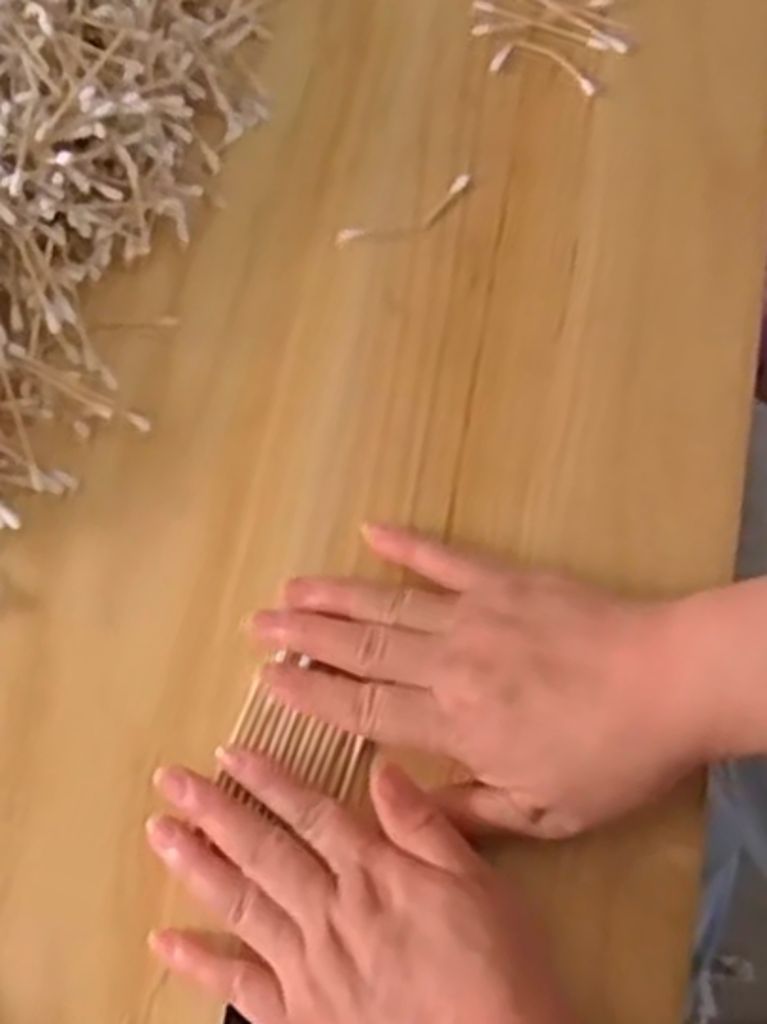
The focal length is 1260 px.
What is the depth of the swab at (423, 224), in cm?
58.8
